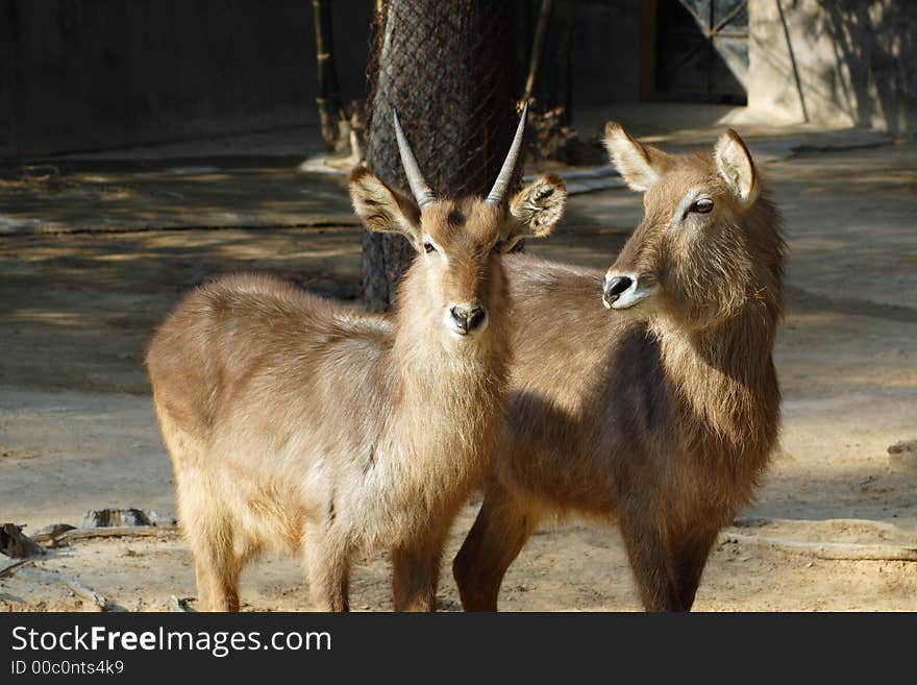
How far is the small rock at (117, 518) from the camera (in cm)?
1260.2
